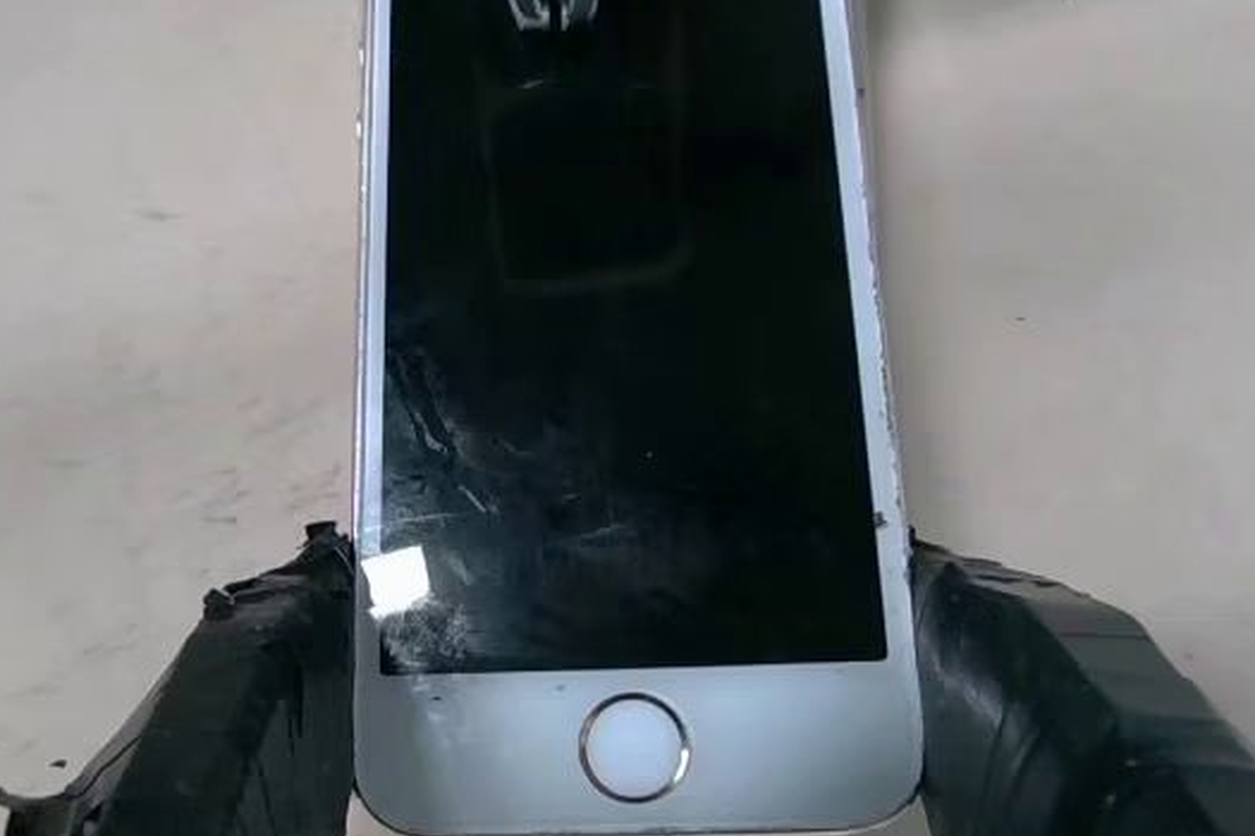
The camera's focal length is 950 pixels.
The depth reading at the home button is 9.0 cm.
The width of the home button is 1.0 cm.
